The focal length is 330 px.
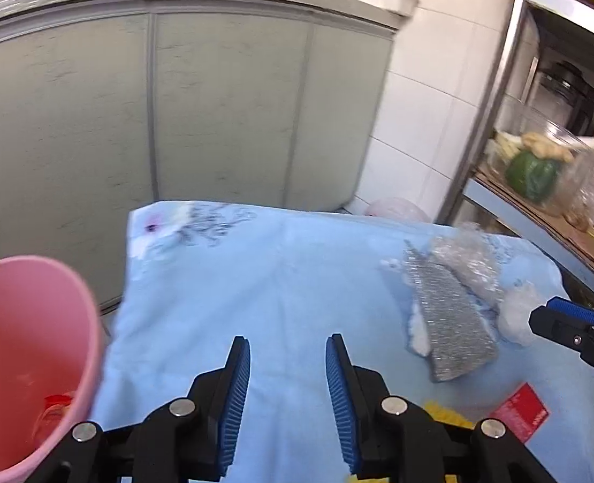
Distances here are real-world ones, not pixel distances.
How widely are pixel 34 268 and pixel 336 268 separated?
0.985 feet

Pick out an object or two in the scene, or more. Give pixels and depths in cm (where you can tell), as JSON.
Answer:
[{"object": "white tissue wad", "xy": [519, 311], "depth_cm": 26.1}, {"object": "red wrapper", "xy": [519, 410], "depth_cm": 19.0}, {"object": "light blue cloth", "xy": [292, 306], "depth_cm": 27.3}, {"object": "silver foil wrapper", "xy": [450, 322], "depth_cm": 25.8}, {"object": "metal shelf rack", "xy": [585, 256]}]

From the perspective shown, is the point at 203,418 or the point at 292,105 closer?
the point at 203,418

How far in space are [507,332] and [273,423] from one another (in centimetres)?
23.3

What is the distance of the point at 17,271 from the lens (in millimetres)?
241

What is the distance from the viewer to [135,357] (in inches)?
7.97

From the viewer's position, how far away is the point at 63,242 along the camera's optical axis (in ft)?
1.793

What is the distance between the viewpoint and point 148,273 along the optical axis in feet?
0.872

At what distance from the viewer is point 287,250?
322 millimetres

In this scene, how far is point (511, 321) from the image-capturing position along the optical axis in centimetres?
26.2

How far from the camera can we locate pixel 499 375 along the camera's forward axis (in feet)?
0.797

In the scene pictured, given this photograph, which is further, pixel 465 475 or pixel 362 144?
pixel 362 144

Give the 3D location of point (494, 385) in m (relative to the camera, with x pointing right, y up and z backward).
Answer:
(0.176, -0.123, -0.234)

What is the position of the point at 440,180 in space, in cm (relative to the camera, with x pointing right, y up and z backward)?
(46.3, 20.3, -98.6)

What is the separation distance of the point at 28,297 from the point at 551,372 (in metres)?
0.552

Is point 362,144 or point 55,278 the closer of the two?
point 55,278

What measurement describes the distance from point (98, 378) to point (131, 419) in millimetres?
37

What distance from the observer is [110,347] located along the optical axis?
201 millimetres
